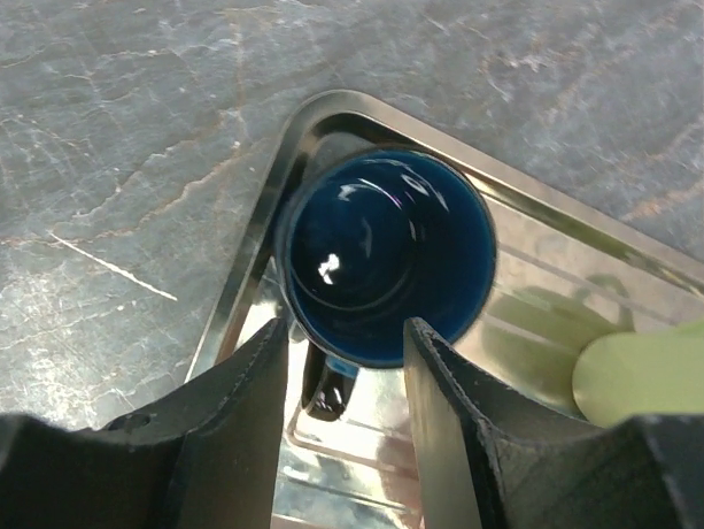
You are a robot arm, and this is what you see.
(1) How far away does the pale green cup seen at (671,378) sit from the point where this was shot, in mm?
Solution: The pale green cup seen at (671,378) sits about 248 millimetres away.
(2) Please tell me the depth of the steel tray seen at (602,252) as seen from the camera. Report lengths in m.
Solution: About 0.319 metres from the camera.
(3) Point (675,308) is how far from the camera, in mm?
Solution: It's roughly 339 millimetres from the lens.
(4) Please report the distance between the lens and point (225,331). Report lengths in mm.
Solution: Its depth is about 265 millimetres.
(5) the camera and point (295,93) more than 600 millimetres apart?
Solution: nope
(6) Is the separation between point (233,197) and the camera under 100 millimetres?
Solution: nope
